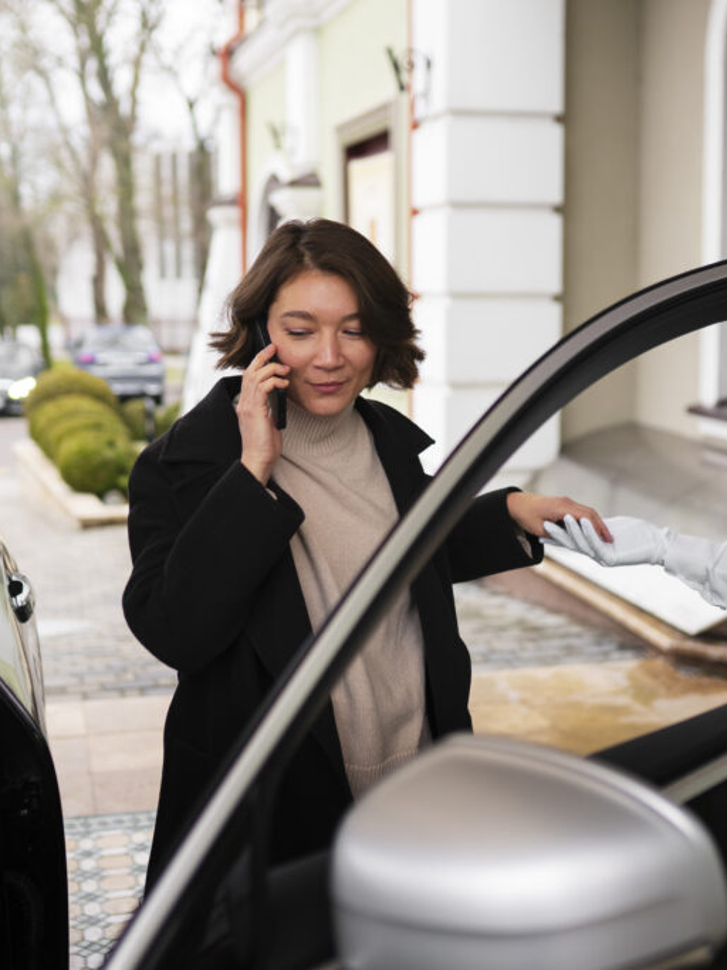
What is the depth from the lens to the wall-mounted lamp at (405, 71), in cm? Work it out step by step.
Opposite edges: (387, 63), (432, 63)
Real size across the view ≈ 26.4 cm
Size in pixels = 432 - 387 = 45 px
Focal length ≈ 1380 px
Distance = focal length × real size / size in pixels = 1380 × 26.4 / 45 = 809.6 cm
